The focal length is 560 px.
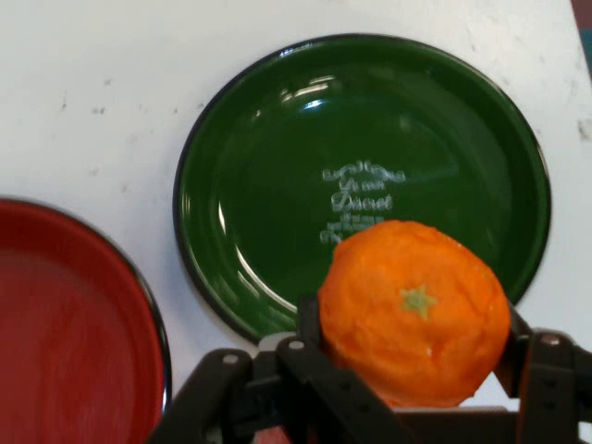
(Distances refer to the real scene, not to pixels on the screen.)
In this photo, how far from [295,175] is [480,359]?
0.799 ft

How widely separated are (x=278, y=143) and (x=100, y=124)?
5.06 inches

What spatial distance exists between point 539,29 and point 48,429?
41.7 centimetres

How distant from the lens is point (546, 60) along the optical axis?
1.303 feet

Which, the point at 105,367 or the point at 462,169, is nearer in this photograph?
the point at 105,367

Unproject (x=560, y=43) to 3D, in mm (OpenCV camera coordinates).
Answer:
(187, -127, 401)

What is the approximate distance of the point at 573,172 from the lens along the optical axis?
36.7cm

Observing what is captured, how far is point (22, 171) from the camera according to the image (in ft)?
1.27

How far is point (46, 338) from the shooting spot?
1.118 feet

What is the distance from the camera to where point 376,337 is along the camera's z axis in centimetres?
14.5

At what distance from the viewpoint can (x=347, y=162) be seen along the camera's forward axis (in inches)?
14.76

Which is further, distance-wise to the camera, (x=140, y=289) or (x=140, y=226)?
(x=140, y=226)

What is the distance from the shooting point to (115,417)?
32.2 cm

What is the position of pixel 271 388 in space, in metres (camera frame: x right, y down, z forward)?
(-0.006, 0.039, 0.129)

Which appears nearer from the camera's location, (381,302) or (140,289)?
(381,302)

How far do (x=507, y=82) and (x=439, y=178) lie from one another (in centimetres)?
9.0

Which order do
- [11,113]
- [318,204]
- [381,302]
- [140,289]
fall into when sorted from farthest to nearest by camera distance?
[11,113] > [318,204] > [140,289] > [381,302]

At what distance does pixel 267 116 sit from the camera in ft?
1.26

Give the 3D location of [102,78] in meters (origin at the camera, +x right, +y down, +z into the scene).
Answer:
(-0.141, -0.104, 0.411)

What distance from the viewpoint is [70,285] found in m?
0.35

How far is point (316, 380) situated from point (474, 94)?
0.986ft

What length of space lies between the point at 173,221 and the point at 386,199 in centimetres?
13.6

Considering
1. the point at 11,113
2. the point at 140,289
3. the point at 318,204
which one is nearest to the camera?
the point at 140,289
